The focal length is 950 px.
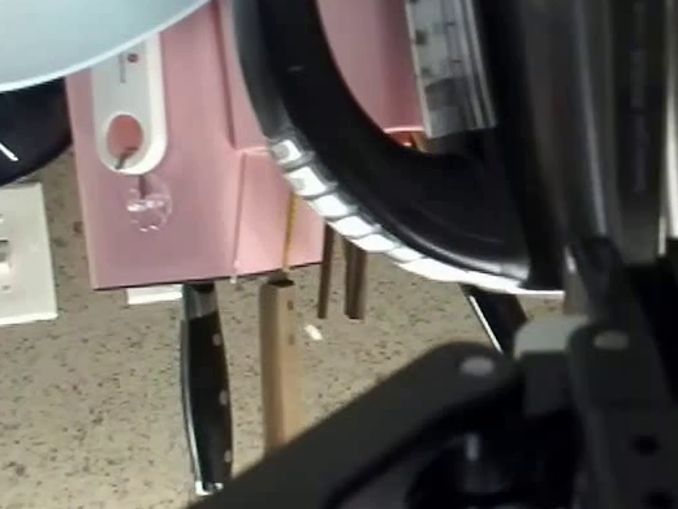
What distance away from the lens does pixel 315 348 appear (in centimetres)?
87.4

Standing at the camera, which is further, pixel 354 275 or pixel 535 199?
pixel 354 275

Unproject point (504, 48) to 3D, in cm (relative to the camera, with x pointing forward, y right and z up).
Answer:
(32.7, 5.8, 7.2)

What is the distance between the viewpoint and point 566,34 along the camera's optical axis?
1.065 ft

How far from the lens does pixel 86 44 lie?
1.427ft

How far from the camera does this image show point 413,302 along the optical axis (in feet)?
2.896

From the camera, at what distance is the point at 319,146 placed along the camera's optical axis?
301 millimetres

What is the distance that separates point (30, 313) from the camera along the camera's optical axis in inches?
33.27

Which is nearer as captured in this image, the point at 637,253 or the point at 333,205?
the point at 637,253

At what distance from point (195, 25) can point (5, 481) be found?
1.719ft

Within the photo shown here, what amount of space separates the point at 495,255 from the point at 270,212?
0.572ft

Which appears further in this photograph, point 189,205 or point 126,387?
point 126,387

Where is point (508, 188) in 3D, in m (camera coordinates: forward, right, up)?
(0.323, 0.058, 0.023)

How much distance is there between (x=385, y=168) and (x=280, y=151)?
0.111 feet

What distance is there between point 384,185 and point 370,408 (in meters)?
0.199

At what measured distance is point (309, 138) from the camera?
0.300 m

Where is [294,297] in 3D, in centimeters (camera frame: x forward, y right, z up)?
(52.9, -2.3, -2.3)

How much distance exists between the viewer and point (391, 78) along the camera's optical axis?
0.378m

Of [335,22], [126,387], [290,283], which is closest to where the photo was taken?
[335,22]

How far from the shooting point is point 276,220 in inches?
18.58

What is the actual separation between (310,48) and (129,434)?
622 mm

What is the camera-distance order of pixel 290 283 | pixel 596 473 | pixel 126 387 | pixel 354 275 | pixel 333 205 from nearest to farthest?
pixel 596 473, pixel 333 205, pixel 354 275, pixel 290 283, pixel 126 387

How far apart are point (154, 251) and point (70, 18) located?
124 millimetres
